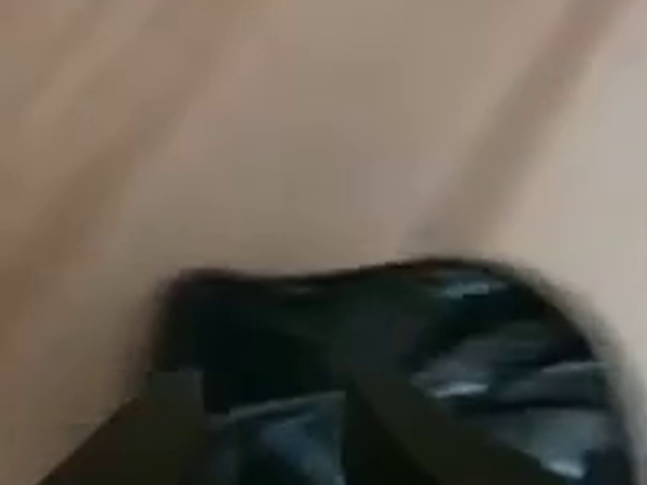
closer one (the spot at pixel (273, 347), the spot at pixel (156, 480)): spot at pixel (156, 480)
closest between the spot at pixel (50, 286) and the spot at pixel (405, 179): spot at pixel (50, 286)
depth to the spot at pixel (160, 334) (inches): 6.1
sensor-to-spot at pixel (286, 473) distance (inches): 5.7
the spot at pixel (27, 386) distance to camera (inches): 5.9
